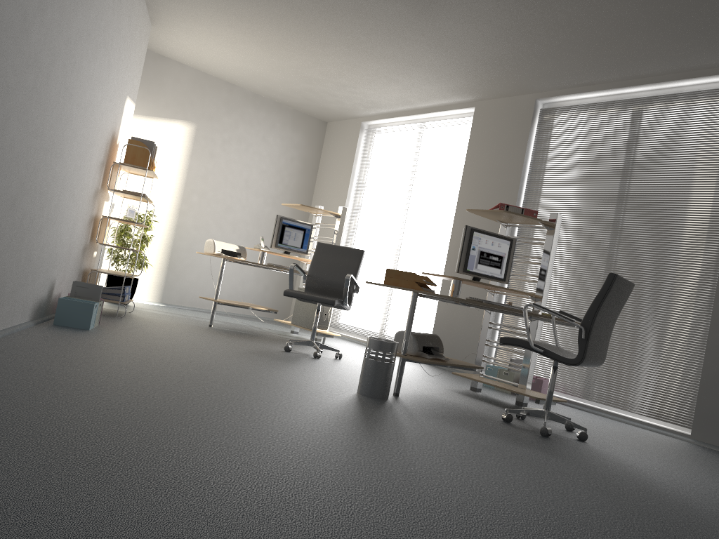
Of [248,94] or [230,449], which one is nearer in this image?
[230,449]

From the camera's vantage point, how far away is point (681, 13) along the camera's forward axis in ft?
14.3

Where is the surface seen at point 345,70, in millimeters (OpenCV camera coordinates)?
(-150, -2177, 6811)

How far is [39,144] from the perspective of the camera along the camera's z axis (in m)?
3.66

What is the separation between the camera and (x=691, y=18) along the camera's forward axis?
440 centimetres

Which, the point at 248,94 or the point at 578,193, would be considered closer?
the point at 578,193

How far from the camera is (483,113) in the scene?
689 centimetres

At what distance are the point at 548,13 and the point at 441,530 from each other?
13.5ft

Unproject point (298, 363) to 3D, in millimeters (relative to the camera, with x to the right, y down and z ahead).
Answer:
(-480, 741, 4925)

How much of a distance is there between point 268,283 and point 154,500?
23.5 feet

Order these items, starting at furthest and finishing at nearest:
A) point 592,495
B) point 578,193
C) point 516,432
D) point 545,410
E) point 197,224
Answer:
1. point 197,224
2. point 578,193
3. point 545,410
4. point 516,432
5. point 592,495

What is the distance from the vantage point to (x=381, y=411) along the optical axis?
3560 millimetres

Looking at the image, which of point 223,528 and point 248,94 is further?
point 248,94

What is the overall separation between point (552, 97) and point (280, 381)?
416 cm

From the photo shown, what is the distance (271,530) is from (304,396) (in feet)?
6.35

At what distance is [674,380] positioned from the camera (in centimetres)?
498

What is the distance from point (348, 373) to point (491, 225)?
8.41 ft

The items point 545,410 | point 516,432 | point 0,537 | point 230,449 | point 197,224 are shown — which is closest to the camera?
point 0,537

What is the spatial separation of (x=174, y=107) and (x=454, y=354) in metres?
4.51

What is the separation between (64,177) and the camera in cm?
436

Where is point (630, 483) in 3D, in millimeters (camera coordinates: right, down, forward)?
(1294, 1019, 2969)

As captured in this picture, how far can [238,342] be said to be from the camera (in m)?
5.54

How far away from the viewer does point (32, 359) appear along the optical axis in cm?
314
